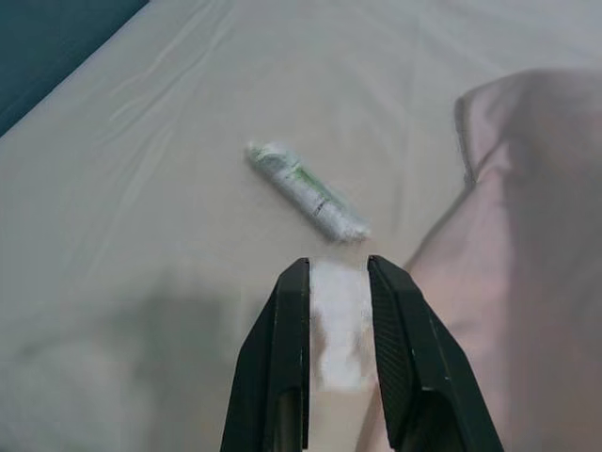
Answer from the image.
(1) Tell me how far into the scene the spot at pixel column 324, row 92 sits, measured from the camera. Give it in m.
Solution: roughly 0.421 metres
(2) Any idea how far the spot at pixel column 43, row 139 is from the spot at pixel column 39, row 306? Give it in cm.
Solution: roughly 17.8 centimetres
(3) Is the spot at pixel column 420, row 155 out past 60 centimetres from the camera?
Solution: no
